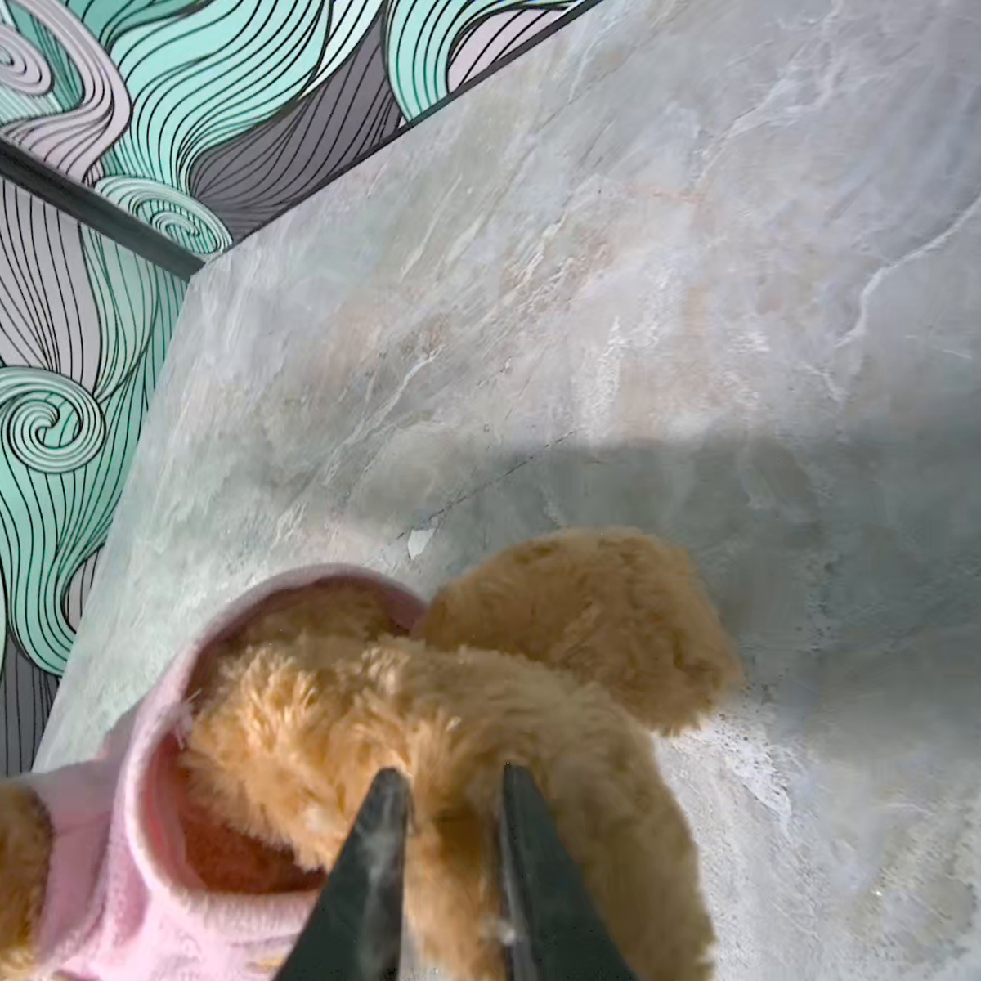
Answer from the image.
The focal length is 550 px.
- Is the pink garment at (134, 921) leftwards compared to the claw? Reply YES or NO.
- YES
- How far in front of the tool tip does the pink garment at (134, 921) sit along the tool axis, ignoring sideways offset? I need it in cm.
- approximately 2.2 cm
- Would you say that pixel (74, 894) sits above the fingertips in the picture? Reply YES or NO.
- NO
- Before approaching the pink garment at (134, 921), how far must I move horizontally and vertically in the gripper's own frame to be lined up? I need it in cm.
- 8.4 cm to the left / 7.9 cm down
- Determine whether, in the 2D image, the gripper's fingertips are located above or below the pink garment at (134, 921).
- above
